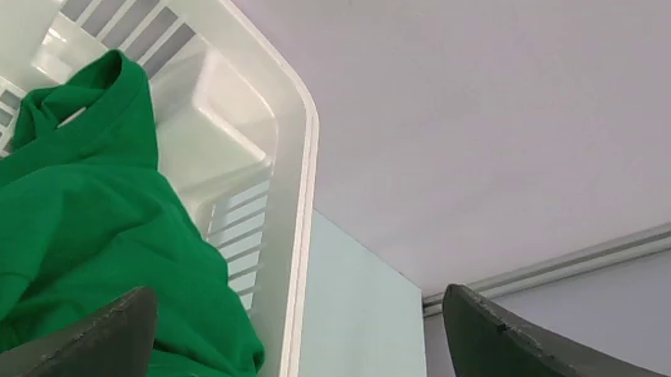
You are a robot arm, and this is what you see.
**How far must I translate sideways so my jaws align with the white basket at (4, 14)?**
Left 21.5 cm

**How far to go forward till I'm level with the white basket?**
Around 26.9 cm

